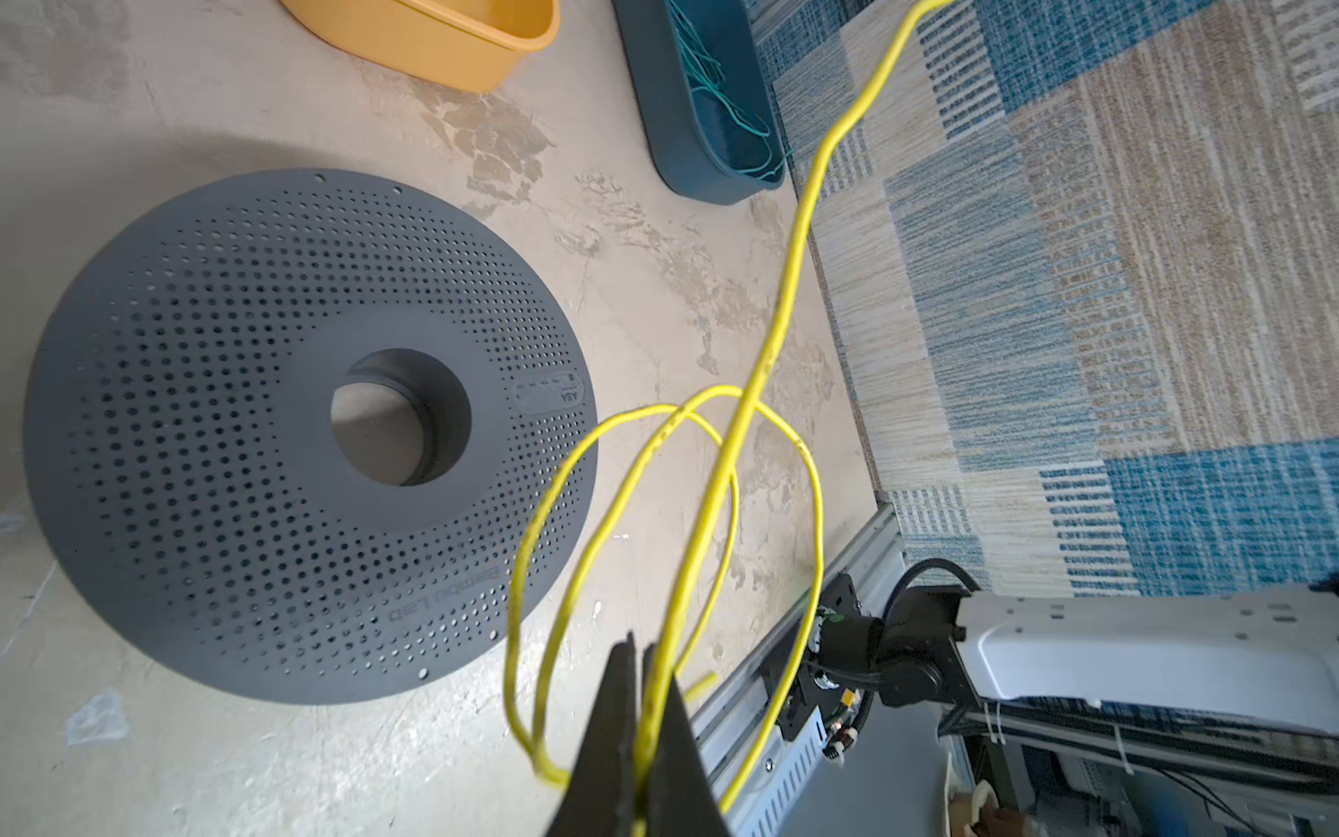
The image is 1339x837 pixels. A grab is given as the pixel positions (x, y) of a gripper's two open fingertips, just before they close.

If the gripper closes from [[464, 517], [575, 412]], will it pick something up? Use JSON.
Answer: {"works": false, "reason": "slips"}

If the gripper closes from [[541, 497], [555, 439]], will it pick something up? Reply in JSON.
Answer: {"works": false, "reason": "finger_hits_object"}

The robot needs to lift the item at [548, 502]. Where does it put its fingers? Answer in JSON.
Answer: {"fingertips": [[530, 445], [566, 488]]}

